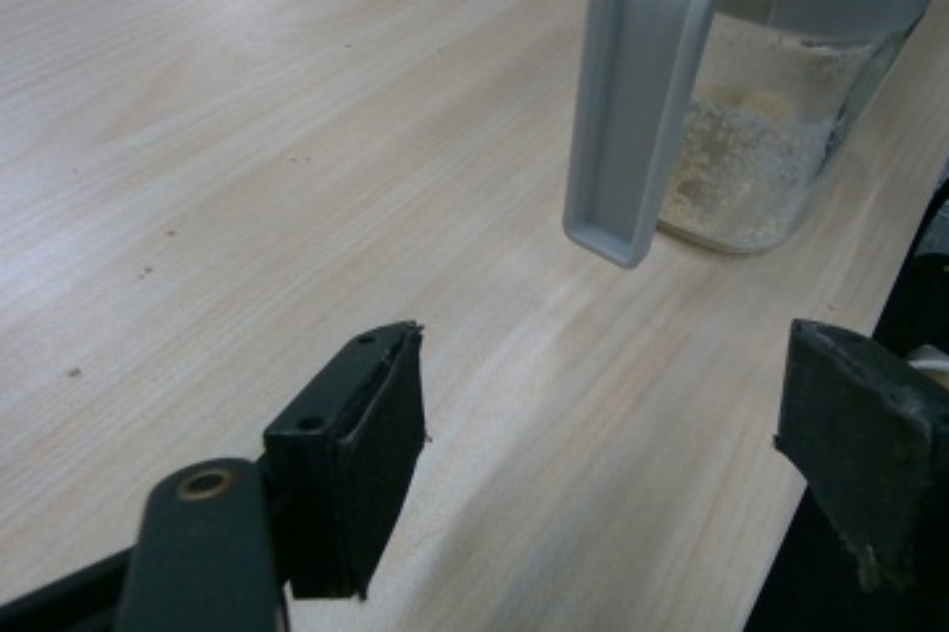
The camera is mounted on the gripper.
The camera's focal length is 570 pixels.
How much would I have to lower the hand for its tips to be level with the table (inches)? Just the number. 1.3
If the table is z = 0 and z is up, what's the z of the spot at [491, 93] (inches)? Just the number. 0.0
